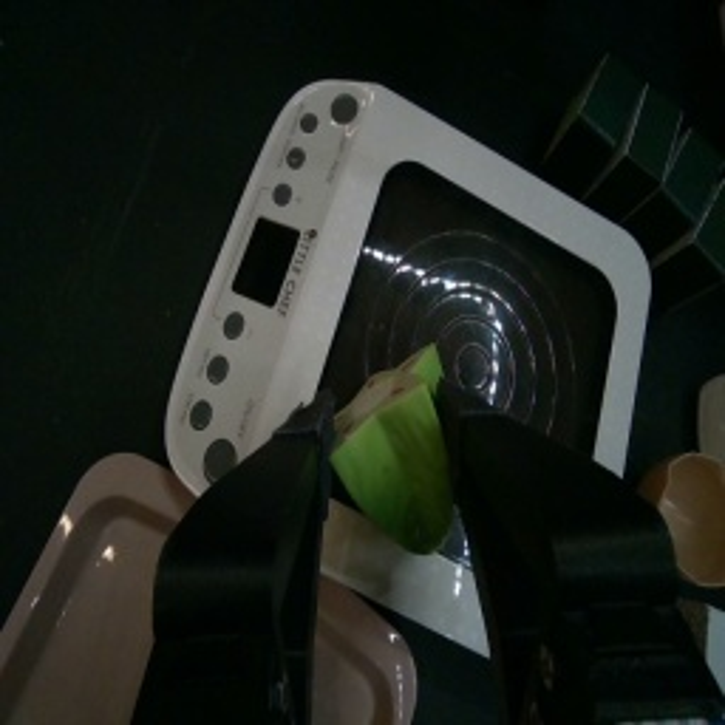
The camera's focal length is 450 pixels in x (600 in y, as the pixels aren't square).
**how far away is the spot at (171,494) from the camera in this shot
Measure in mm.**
approximately 171mm

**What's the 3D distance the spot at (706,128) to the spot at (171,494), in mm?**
approximately 317mm

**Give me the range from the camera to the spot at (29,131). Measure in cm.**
approximately 19.3cm

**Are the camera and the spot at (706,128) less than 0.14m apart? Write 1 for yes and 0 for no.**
0

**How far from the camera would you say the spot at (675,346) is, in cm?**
approximately 22.3cm

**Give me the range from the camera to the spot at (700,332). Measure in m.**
approximately 0.228m

